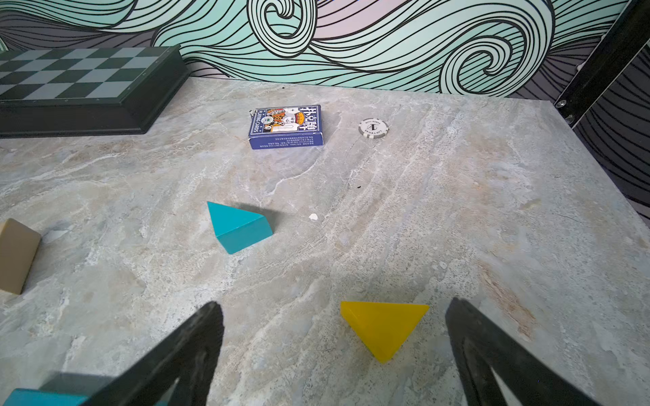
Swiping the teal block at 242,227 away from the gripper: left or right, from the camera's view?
Left.
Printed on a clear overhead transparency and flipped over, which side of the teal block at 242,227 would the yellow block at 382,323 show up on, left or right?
Left.
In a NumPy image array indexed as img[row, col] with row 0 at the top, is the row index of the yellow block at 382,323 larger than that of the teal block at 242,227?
Yes.
